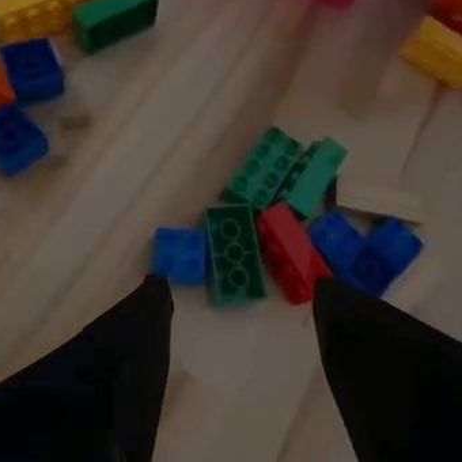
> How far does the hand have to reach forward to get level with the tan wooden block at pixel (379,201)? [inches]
Around 8.4 in to go.
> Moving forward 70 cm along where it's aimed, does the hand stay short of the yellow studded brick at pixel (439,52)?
No
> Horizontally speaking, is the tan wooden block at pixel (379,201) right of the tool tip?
Yes
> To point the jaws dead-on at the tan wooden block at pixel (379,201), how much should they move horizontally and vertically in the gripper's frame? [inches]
Go 4.6 in to the right and 1.6 in down.
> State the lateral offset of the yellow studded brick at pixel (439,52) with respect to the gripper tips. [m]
Best guess: 0.192 m to the right.
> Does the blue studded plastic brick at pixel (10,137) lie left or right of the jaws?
The answer is left.
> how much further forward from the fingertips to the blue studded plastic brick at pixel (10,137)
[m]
0.166 m.
